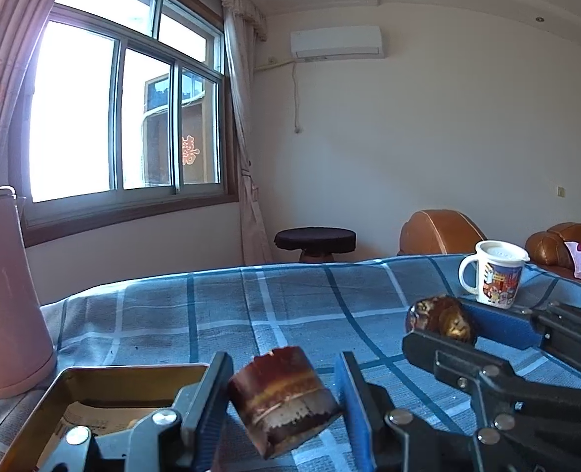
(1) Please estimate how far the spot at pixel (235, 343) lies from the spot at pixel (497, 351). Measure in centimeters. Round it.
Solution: 32 cm
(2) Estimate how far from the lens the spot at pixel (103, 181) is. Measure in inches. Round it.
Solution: 49 in
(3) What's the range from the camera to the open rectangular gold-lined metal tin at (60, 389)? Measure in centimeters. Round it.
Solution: 18 cm
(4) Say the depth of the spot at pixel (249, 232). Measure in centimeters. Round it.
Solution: 248 cm
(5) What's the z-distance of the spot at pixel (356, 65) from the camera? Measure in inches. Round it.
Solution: 91 in
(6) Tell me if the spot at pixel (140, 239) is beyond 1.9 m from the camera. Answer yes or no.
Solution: No
